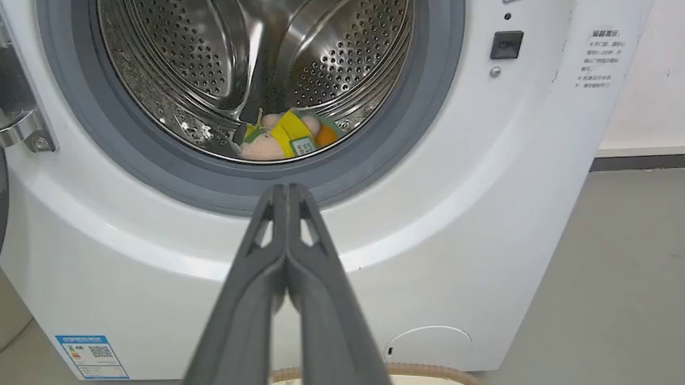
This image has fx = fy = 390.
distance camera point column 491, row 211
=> 0.402 metres
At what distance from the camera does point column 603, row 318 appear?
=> 0.704 metres
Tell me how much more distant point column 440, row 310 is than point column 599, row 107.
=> 0.147 metres
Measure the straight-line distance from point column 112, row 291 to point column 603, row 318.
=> 0.762 metres
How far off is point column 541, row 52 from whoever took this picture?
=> 0.325 metres
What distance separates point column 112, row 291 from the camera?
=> 0.428 metres
